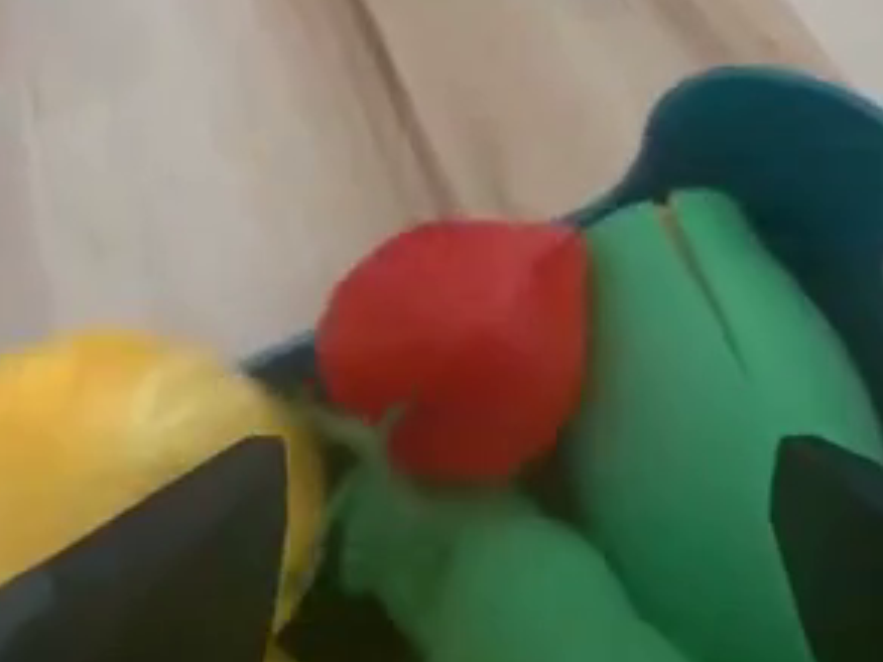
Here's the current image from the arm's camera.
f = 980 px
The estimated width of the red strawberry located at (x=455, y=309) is 4 cm.
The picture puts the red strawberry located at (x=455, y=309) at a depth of 13 cm.
